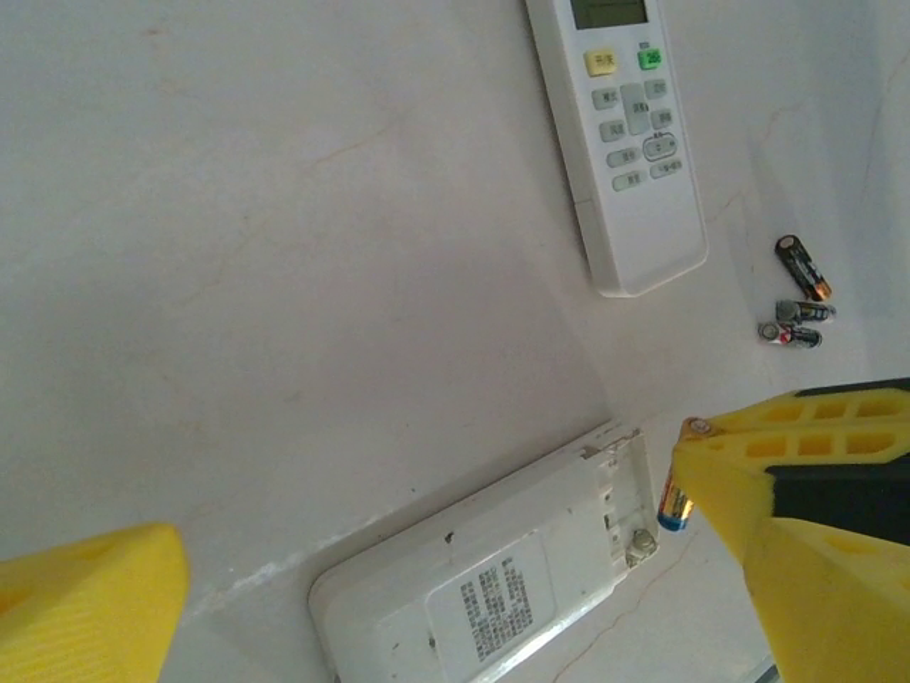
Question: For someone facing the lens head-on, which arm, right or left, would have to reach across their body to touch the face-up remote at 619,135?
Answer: Right

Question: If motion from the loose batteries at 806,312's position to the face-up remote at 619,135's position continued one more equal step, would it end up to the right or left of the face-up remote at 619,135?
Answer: Left

